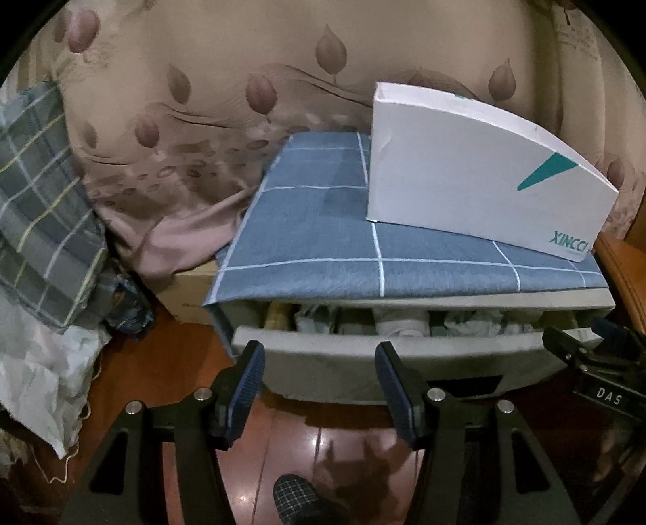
[INFO] which farther the spot at (x=154, y=196) vs the spot at (x=459, y=202): the spot at (x=154, y=196)
[INFO] the spot at (x=365, y=479) vs the spot at (x=183, y=354) nearer camera: the spot at (x=365, y=479)
[INFO] est. distance the spot at (x=154, y=196) to the spot at (x=183, y=354): 46.2 centimetres
[INFO] the spot at (x=117, y=341) depth: 66.1 centimetres
[INFO] viewer distance to the spot at (x=391, y=89): 28.7 centimetres
[INFO] the spot at (x=147, y=121) distance from lens: 37.5 centimetres
[INFO] true distance the spot at (x=459, y=202) to the spot at (x=147, y=121): 61.3 centimetres
[INFO] the spot at (x=391, y=89)–the spot at (x=365, y=479) distance: 74.8 centimetres
